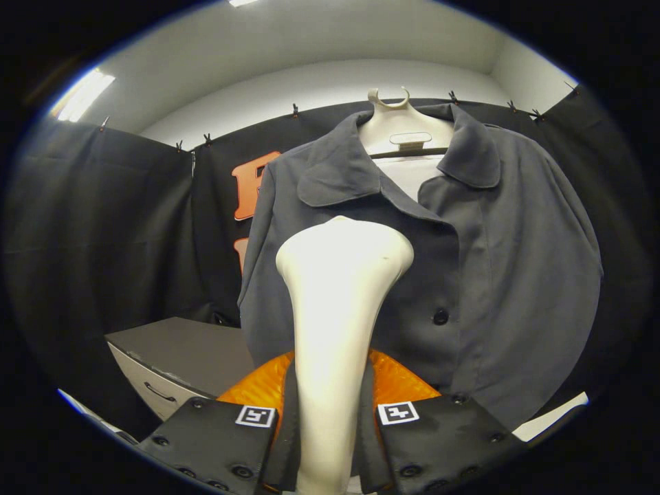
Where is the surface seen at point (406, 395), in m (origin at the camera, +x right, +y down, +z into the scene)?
(0.034, 0.075, 0.074)

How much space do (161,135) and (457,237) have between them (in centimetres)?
319.5

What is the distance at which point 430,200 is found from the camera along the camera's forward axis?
20.8 centimetres

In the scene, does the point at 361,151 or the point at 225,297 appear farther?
the point at 225,297

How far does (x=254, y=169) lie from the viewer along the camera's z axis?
3.387 feet

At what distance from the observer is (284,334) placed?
0.232 meters

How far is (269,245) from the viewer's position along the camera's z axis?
0.259m

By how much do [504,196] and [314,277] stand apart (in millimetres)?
220

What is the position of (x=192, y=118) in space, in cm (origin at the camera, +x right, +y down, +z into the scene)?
(-148.8, -163.2, 170.2)

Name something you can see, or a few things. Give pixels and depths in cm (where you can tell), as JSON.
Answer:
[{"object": "grey button-up jacket", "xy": [502, 275], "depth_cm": 17.6}, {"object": "white hanger", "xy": [395, 127]}, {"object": "garment steamer", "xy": [340, 302], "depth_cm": 11.8}]

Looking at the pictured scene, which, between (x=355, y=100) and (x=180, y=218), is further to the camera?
(x=180, y=218)

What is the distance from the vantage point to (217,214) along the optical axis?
109.2 centimetres

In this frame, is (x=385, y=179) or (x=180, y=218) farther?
(x=180, y=218)

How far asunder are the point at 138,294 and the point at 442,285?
1.092m

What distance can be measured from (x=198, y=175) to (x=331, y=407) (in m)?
1.464

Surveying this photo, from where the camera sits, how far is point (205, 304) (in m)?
1.093

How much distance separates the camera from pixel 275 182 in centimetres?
28.1

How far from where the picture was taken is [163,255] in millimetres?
897
